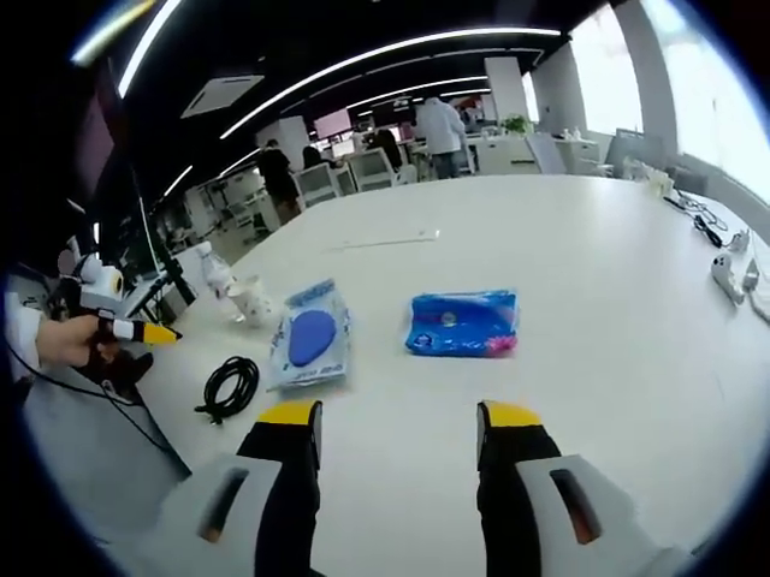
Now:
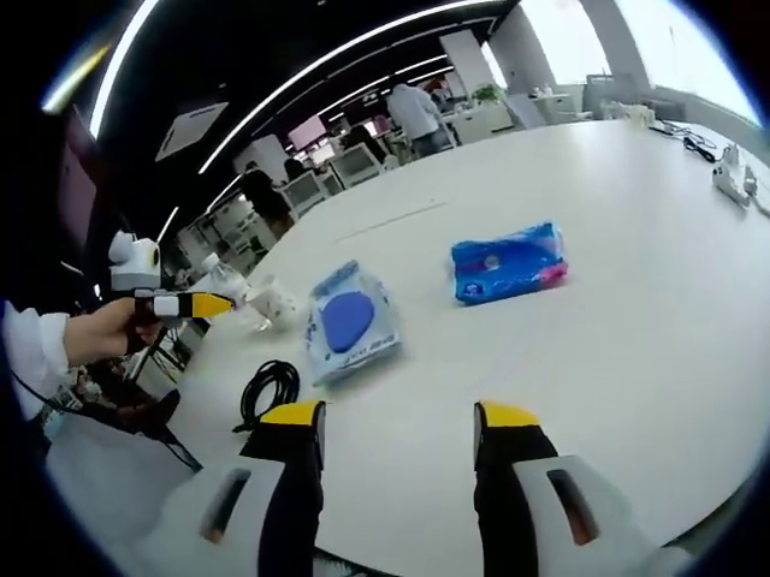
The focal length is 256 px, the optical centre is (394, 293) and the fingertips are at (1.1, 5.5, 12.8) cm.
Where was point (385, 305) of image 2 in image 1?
[344, 334]
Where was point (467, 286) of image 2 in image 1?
[419, 337]
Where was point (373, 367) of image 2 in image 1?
[319, 388]
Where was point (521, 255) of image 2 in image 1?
[478, 318]
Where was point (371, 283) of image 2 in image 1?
[339, 308]
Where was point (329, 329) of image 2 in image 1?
[293, 341]
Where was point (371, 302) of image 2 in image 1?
[334, 326]
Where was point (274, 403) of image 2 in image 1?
[234, 395]
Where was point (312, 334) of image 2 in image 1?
[278, 341]
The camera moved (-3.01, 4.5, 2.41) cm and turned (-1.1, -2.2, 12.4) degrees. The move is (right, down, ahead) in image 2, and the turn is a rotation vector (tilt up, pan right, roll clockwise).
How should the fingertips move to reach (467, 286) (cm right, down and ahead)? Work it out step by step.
Same point in image 1: (419, 337)
Lens distortion: small
Corrected for the turn = (419, 337) rotated by (1.1, 2.2, -12.4) degrees = (437, 325)
Shift in y = 325 - 286 = 39 px
Pixels from centre = 325 - 293 = 32 px
Depth = (focal length · move down - pixels from centre · move ahead) / shift = (256 · 4.5 - 32 · 2.41) / 39 = (1152 - 77.12) / 39 = 1074.88 / 39 = 27.6 cm
Right of the camera ≈ 8.1 cm
Down from the camera ≈ -0.8 cm
From the fingertips = (right, down, depth) - fingertips = (8.1, -0.8, 27.6) - (1.1, 5.5, 12.8) = (7.0, -6.3, 14.8) cm
Between the fingers? no
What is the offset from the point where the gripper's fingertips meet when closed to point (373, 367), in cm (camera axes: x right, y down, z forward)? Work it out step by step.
Same point in image 1: (319, 388)
Lens distortion: too large to triangulate
Estimated depth ≈ 26.2 cm
Right of the camera ≈ -2.2 cm
Down from the camera ≈ 7.8 cm
From the fingertips = (right, down, depth) - fingertips = (-2.2, 7.8, 26.2) - (1.1, 5.5, 12.8) = (-3.3, 2.3, 13.4) cm
Between the fingers? no
